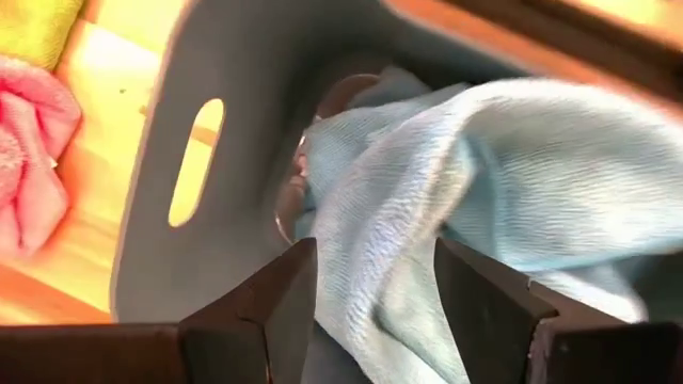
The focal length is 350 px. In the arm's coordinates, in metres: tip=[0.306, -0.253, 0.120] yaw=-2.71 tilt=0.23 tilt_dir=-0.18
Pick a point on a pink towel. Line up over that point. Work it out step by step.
Pink towel: at (38, 107)
Going straight down, the gripper lands at: (387, 230)
Gap right in the image ~ -0.253 m
Gap up in the image ~ 0.048 m
Image right, in the arm's axes = (cos(yaw), sin(yaw)) = (cos(-2.71), sin(-2.71)) = (-0.908, -0.418)
Image up, in the arm's axes = (-sin(yaw), cos(yaw)) = (0.418, -0.908)
Move = gap right * image right + gap up * image up = -0.253 * (-0.908, -0.418) + 0.048 * (0.418, -0.908) = (0.250, 0.062) m
Target = tip + move = (0.306, -0.253) + (0.250, 0.062) = (0.556, -0.191) m
Length of the move = sqrt(0.250**2 + 0.062**2) = 0.258 m
Lined up before the move (within 0.02 m)? 0.258 >= 0.02, so no
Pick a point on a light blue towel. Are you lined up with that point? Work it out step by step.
Light blue towel: at (531, 161)
Going straight down, the gripper lands at: (387, 230)
Gap right in the image ~ 0.055 m
Gap up in the image ~ 0.024 m
Image right, in the arm's axes = (cos(yaw), sin(yaw)) = (cos(-2.71), sin(-2.71)) = (-0.908, -0.418)
Image up, in the arm's axes = (-sin(yaw), cos(yaw)) = (0.418, -0.908)
Move = gap right * image right + gap up * image up = 0.055 * (-0.908, -0.418) + 0.024 * (0.418, -0.908) = (-0.040, -0.045) m
Target = tip + move = (0.306, -0.253) + (-0.040, -0.045) = (0.266, -0.298) m
Length of the move = sqrt((-0.040)**2 + (-0.045)**2) = 0.060 m
Lined up (within 0.02 m)? 0.060 >= 0.02, so no
